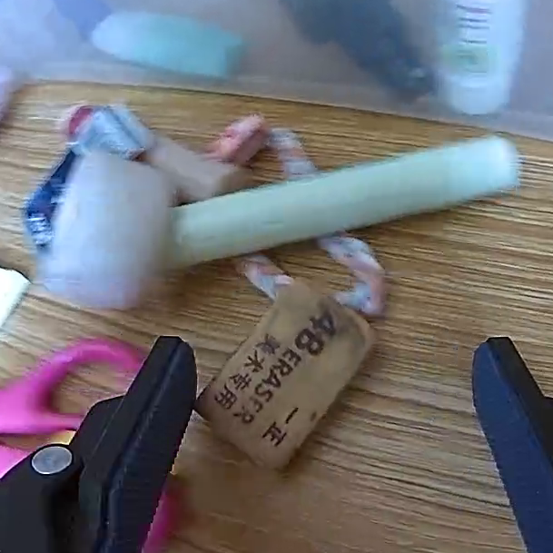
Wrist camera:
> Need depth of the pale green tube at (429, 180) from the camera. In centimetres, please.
14.4 centimetres.
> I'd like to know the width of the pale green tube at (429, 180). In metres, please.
0.015 metres.
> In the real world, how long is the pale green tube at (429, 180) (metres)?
0.093 metres.
